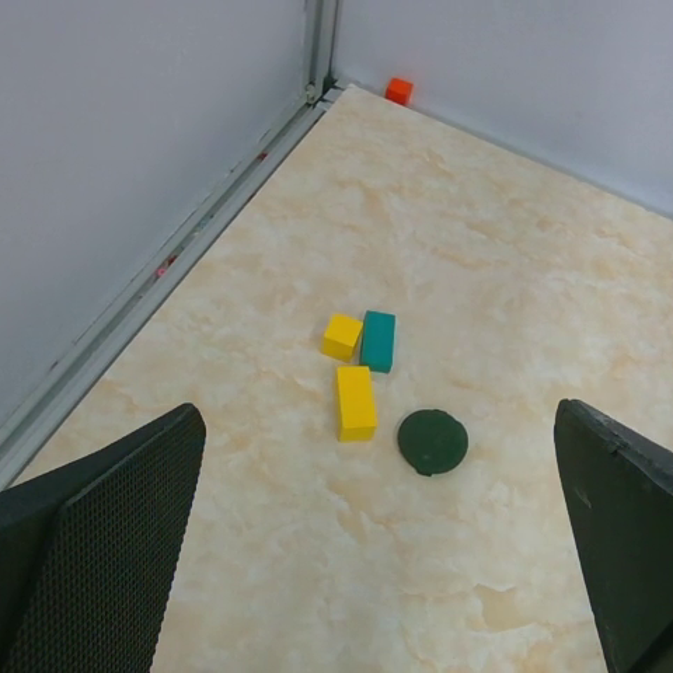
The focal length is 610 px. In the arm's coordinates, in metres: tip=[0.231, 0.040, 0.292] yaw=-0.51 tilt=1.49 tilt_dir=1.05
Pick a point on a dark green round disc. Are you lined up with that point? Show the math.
Dark green round disc: pixel (432, 435)
Going straight down, the gripper lands at: (298, 626)
Gap right in the image ≈ 0.090 m
Gap up in the image ≈ 0.133 m
Image right, in the arm's axes = (cos(yaw), sin(yaw)) = (cos(-0.51), sin(-0.51)) = (0.873, -0.488)
Image up, in the arm's axes = (-sin(yaw), cos(yaw)) = (0.488, 0.873)
Move = gap right × image right + gap up × image up = 0.090 × (0.873, -0.488) + 0.133 × (0.488, 0.873) = (0.143, 0.072) m
New position = tip + move = (0.231, 0.040) + (0.143, 0.072) = (0.374, 0.112) m
Length of the move = √(0.143² + 0.072²) = 0.160 m
Lined up (within 0.02 m)? 0.160 ≥ 0.02, so no
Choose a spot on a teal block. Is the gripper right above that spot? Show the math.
Teal block: pixel (379, 321)
Going straight down, the gripper lands at: (298, 626)
Gap right in the image ≈ 0.047 m
Gap up in the image ≈ 0.227 m
Image right, in the arm's axes = (cos(yaw), sin(yaw)) = (cos(-0.51), sin(-0.51)) = (0.873, -0.488)
Image up, in the arm's axes = (-sin(yaw), cos(yaw)) = (0.488, 0.873)
Move = gap right × image right + gap up × image up = 0.047 × (0.873, -0.488) + 0.227 × (0.488, 0.873) = (0.152, 0.175) m
New position = tip + move = (0.231, 0.040) + (0.152, 0.175) = (0.383, 0.215) m
Length of the move = √(0.152² + 0.175²) = 0.232 m
Lined up (within 0.02 m)? 0.232 ≥ 0.02, so no
